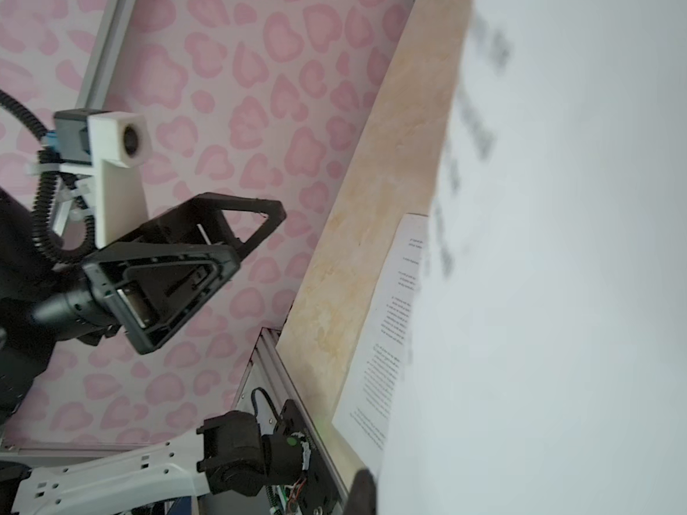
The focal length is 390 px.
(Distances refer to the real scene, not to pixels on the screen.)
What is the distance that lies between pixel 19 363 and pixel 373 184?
1.547ft

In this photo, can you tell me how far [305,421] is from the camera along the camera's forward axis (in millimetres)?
607

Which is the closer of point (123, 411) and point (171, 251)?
point (171, 251)

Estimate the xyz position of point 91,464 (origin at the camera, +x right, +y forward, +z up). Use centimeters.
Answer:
(-30.0, 48.6, -23.4)

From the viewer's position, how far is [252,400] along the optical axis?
78.3 centimetres

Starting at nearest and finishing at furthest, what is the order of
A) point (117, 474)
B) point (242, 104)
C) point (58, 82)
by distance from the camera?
point (117, 474), point (58, 82), point (242, 104)

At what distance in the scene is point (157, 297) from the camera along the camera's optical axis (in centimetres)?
26.1

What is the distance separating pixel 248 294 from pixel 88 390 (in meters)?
0.324

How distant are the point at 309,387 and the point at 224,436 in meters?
0.156

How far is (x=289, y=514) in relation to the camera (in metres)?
0.571

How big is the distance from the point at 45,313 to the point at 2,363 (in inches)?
1.82

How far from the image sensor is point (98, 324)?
0.320m

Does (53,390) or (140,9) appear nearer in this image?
(140,9)

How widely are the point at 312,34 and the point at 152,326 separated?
2.038 feet

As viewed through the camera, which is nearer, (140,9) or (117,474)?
(117,474)

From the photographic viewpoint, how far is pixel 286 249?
82.3cm

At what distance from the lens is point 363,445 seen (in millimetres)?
486

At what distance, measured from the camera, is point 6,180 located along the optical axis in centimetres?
61.5

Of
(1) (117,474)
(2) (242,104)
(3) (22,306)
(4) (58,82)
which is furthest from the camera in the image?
(2) (242,104)

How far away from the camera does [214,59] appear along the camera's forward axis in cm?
67.1

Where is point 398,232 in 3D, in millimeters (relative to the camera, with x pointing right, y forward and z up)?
(79, 542, 31)

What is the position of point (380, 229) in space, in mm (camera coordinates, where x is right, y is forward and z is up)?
(58, 584, 37)

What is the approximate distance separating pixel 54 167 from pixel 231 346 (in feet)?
1.996
